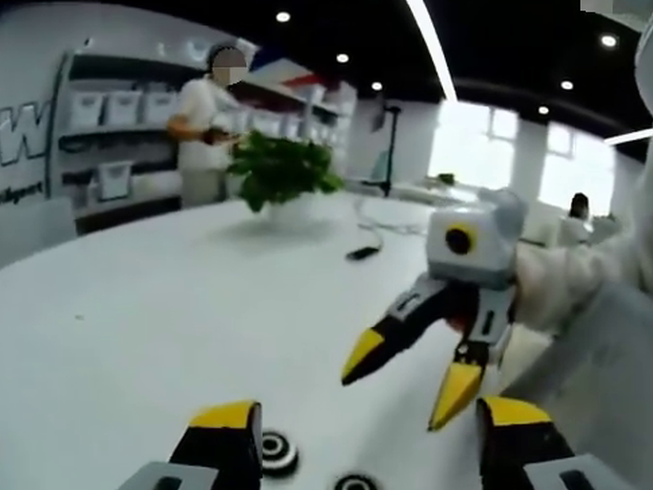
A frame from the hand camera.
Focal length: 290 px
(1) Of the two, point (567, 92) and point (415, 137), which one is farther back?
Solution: point (415, 137)
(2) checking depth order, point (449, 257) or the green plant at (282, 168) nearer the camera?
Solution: point (449, 257)
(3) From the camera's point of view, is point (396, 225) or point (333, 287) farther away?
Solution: point (396, 225)
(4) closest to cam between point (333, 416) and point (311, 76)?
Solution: point (333, 416)
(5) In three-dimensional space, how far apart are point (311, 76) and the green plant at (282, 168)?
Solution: around 155.9 inches
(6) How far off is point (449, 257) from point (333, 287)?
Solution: around 12.9 inches
